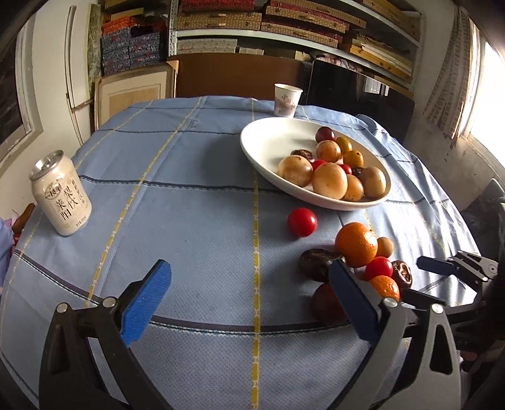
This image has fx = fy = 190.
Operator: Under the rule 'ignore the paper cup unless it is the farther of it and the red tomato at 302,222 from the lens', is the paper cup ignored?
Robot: no
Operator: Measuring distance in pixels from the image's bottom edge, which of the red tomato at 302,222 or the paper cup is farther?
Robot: the paper cup
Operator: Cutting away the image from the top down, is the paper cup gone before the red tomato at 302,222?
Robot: yes
